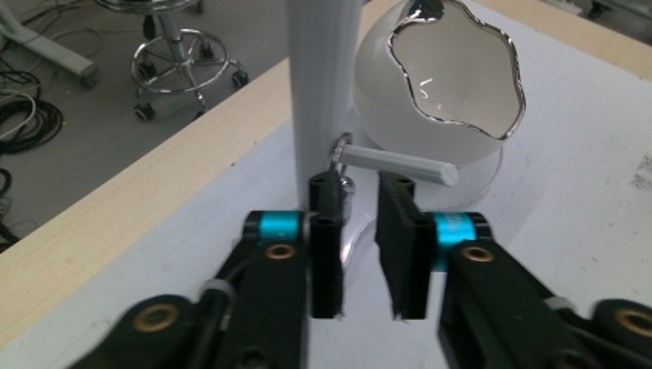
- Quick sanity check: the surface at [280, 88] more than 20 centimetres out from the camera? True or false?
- true
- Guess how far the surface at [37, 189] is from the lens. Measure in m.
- 0.983 metres
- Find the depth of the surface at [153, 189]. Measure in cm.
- 29.0 centimetres
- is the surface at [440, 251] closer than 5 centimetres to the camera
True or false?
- false
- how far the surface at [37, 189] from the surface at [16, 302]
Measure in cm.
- 98.6 centimetres
